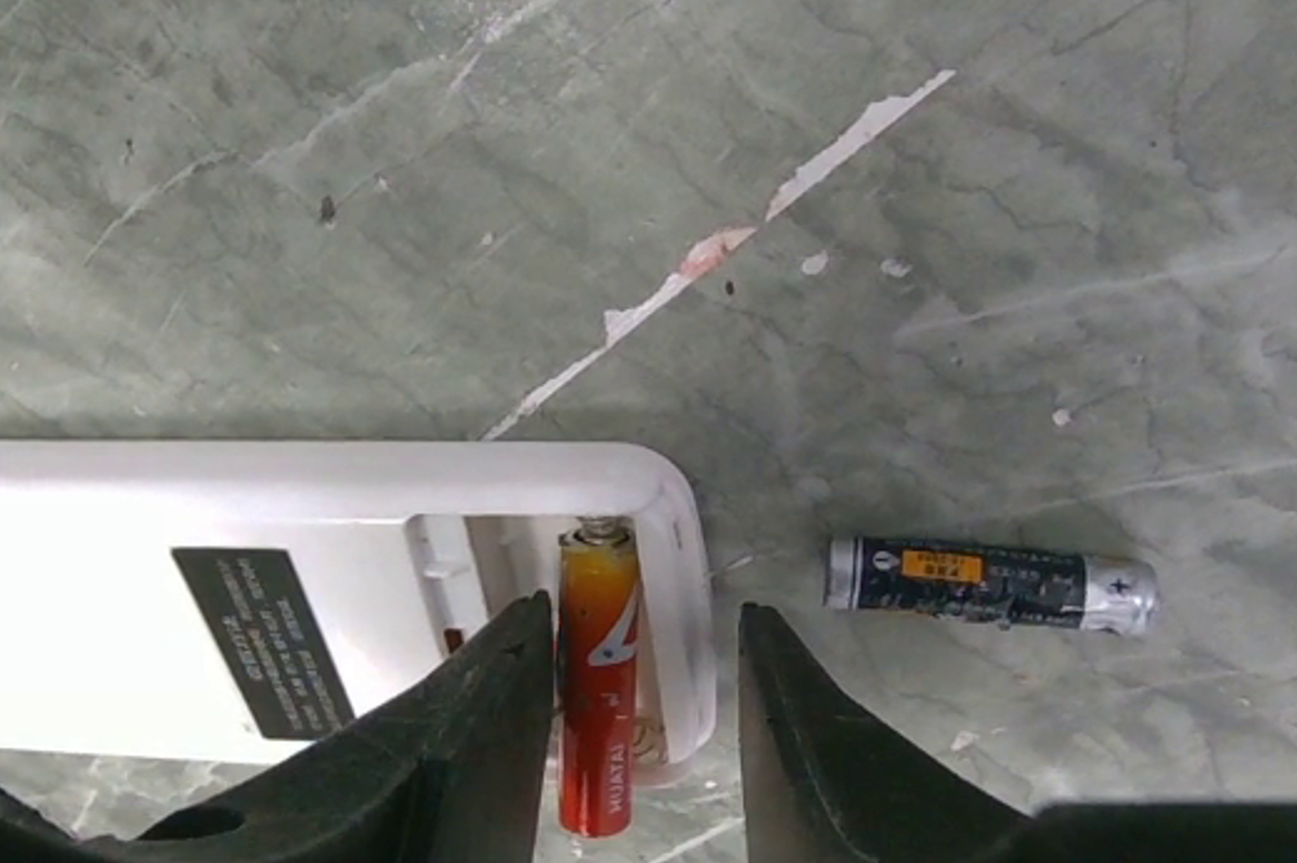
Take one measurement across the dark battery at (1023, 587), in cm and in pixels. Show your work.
Real span ≈ 4.2 cm
Edge pixels: (829, 571), (1157, 598)
Apparent span = √((1157 - 829)² + (598 - 571)²) = 329 px
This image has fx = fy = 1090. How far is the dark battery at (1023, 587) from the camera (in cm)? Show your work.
Depth = focal length × real span / apparent span = 1090 × 4.2 / 329 = 13.9 cm
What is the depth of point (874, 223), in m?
0.12
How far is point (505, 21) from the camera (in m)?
0.12
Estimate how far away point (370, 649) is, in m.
0.15
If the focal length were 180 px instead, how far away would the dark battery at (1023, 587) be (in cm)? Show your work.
Depth = focal length × real span / apparent span = 180 × 4.2 / 329 = 2.3 cm
